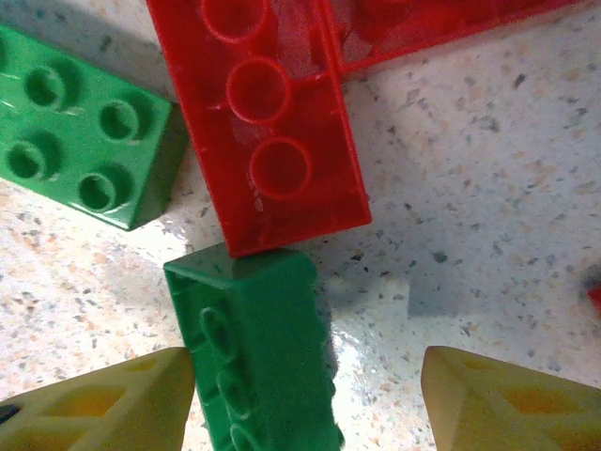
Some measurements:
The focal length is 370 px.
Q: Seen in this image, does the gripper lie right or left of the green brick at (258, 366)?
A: right
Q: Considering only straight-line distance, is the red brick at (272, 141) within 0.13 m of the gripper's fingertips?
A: yes
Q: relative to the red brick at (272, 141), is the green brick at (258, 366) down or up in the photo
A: down
